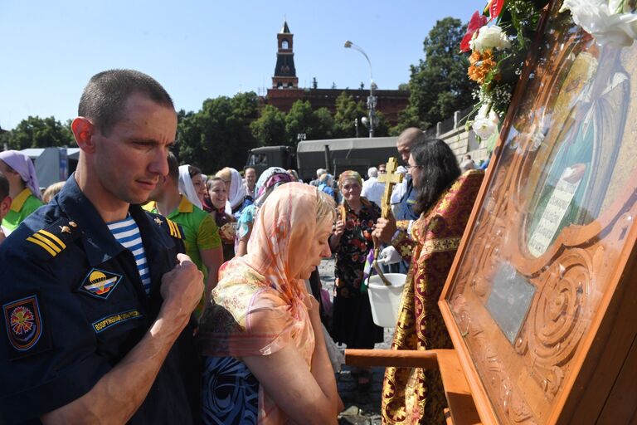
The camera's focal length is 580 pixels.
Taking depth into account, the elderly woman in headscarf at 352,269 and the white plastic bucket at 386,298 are one hundred seventeen centimetres apart.
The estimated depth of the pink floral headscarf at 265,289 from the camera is one hundred eighty-four centimetres.
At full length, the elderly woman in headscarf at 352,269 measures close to one hundred fifty-six centimetres.
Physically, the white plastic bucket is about twenty-eight centimetres in length.
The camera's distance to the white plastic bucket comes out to two hundred ninety-five centimetres.
